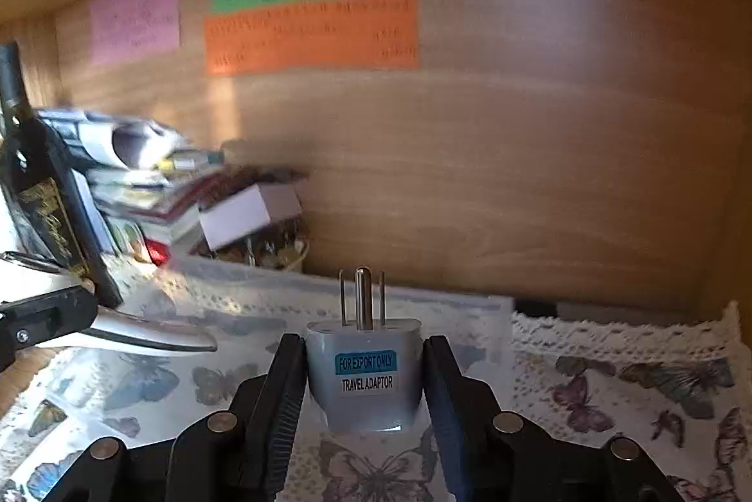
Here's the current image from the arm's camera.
Is the dark wine bottle at [34, 166]'s pixel column index in the image higher than the grey travel adaptor's?
Answer:
No.
If the dark wine bottle at [34, 166] and the grey travel adaptor were towed in a line straight toward the camera, would the dark wine bottle at [34, 166] be in front?
Answer:
No.
A vertical line starts at the photo's centre and slides sideways. To reach a side edge without ever crossing the dark wine bottle at [34, 166], which way should it slide, right or left?
Answer:
Right.
